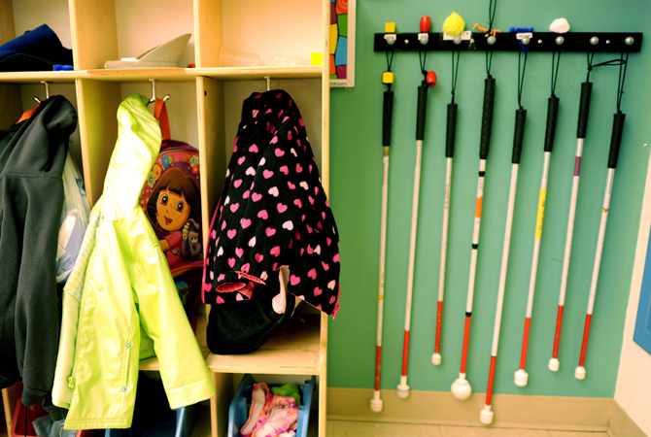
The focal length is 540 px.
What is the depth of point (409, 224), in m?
1.293
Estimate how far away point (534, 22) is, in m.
1.199
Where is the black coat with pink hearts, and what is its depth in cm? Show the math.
Pixel: (272, 213)
Opposite edges: (270, 92), (274, 279)
Span in the image = √((274 - 270)² + (279 - 92)²) = 187 px
True span ≈ 34.3 cm
Depth = focal length × true span / span in the image = 540 × 34.3 / 187 = 99.0 cm
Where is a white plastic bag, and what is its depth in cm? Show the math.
Pixel: (71, 219)
Opposite edges: (63, 282), (69, 152)
Span in the image = √((69 - 63)² + (282 - 152)²) = 130 px
True span ≈ 25.4 cm
Depth = focal length × true span / span in the image = 540 × 25.4 / 130 = 105.5 cm
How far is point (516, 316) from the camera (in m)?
1.325
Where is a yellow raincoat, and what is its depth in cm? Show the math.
Pixel: (125, 298)
Opposite edges: (119, 426), (134, 94)
Span in the image = √((134 - 119)² + (426 - 94)²) = 332 px
True span ≈ 62.7 cm
Depth = focal length × true span / span in the image = 540 × 62.7 / 332 = 102.0 cm
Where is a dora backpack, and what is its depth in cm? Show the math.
Pixel: (177, 210)
Opposite edges: (161, 101), (188, 309)
Span in the image = √((188 - 161)² + (309 - 101)²) = 210 px
True span ≈ 44.9 cm
Depth = focal length × true span / span in the image = 540 × 44.9 / 210 = 115.5 cm
